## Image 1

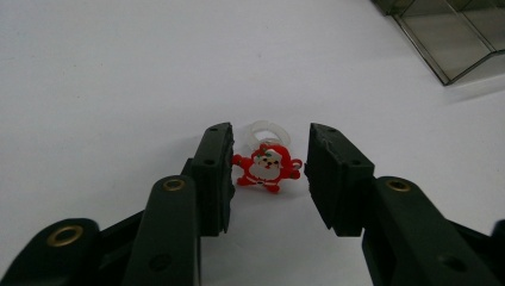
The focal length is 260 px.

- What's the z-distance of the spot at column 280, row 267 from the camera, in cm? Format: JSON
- {"answer_cm": 10.1}
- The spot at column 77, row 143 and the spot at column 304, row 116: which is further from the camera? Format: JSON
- {"answer": "spot at column 304, row 116"}
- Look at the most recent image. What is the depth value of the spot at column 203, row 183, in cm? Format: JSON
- {"answer_cm": 7.2}
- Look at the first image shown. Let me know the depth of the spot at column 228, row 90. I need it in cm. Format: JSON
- {"answer_cm": 13.7}
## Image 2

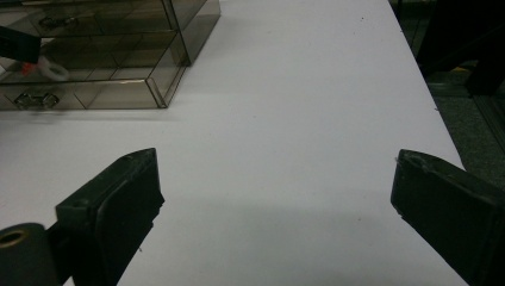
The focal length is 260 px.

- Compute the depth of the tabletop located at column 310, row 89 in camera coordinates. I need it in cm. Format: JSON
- {"answer_cm": 21.5}
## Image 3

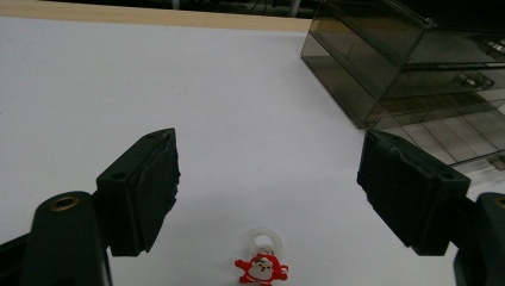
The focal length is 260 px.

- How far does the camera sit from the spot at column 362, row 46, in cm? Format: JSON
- {"answer_cm": 24.0}
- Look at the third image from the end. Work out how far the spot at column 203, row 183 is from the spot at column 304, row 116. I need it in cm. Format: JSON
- {"answer_cm": 8.3}
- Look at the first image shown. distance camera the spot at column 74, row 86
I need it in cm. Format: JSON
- {"answer_cm": 12.0}
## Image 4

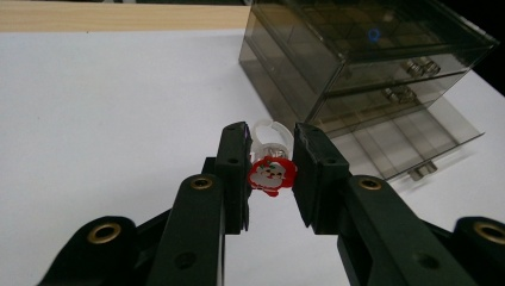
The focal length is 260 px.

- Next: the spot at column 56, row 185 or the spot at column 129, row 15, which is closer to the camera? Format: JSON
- {"answer": "spot at column 56, row 185"}
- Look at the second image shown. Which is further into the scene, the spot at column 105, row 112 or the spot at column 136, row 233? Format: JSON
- {"answer": "spot at column 105, row 112"}
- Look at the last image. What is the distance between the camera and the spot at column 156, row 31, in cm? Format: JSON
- {"answer_cm": 32.0}
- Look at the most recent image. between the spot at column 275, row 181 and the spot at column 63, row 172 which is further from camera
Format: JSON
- {"answer": "spot at column 63, row 172"}
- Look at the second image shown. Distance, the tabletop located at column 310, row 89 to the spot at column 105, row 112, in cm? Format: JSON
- {"answer_cm": 17.8}
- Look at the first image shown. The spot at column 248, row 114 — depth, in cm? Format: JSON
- {"answer_cm": 13.3}
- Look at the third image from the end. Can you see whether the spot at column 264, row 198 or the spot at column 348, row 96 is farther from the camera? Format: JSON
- {"answer": "spot at column 348, row 96"}
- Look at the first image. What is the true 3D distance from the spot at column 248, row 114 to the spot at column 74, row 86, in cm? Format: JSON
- {"answer_cm": 8.3}
